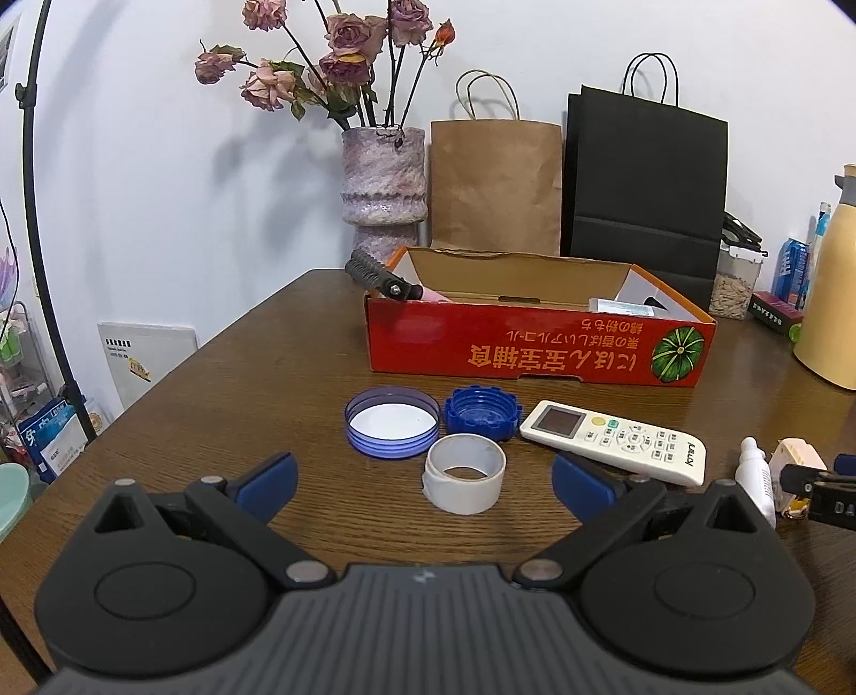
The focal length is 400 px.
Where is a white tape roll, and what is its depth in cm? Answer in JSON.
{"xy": [456, 495], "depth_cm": 20.3}
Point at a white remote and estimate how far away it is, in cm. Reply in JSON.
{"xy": [637, 447], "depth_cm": 22.6}
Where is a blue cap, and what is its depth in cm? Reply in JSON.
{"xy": [482, 409], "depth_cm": 28.4}
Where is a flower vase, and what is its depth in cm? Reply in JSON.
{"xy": [384, 194], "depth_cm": 52.0}
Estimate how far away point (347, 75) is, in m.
0.400
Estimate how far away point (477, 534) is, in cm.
19.7
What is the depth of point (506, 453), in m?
0.257
